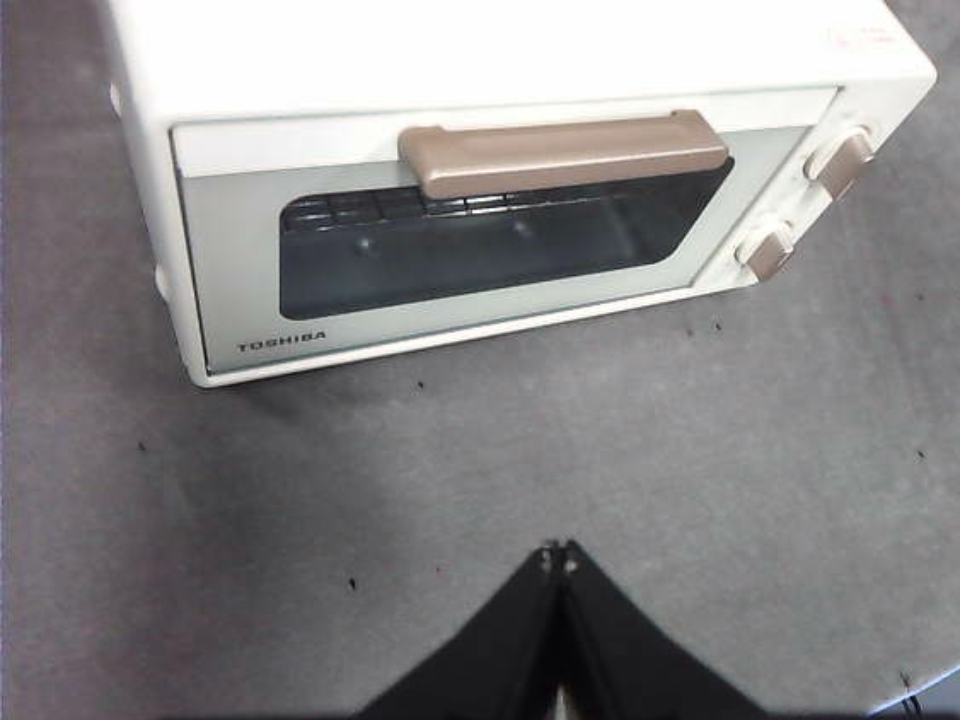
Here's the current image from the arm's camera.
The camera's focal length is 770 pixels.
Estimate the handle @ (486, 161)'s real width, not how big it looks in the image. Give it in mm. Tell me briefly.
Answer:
A gripper closing on the handle @ (486, 161) needs an opening of about 24 mm.
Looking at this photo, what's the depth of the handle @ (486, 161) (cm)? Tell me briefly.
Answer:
The camera sees the handle @ (486, 161) at a depth of 27.0 cm.
